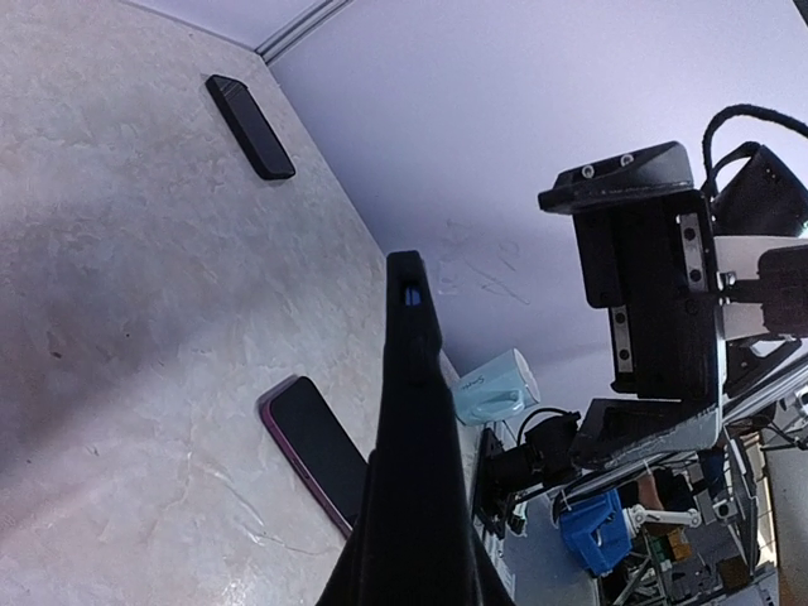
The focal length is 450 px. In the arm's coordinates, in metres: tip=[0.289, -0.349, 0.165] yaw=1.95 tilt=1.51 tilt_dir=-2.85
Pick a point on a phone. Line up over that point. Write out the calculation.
Phone: pixel (296, 415)
Spot straight below the gripper: (124, 592)
Gap right in the image ~ 0.068 m
Gap up in the image ~ 0.169 m
Image right, in the arm's axes = (cos(yaw), sin(yaw)) = (cos(1.95), sin(1.95)) = (-0.370, 0.929)
Image up, in the arm's axes = (-sin(yaw), cos(yaw)) = (-0.929, -0.370)
Move = gap right * image right + gap up * image up = 0.068 * (-0.370, 0.929) + 0.169 * (-0.929, -0.370) = (-0.182, 0.001) m
Target = tip + move = (0.289, -0.349) + (-0.182, 0.001) = (0.107, -0.348) m
Distance to move = sqrt((-0.182)**2 + 0.001**2) = 0.182 m
Lined up to begin with (within 0.02 m)? 0.182 >= 0.02, so no
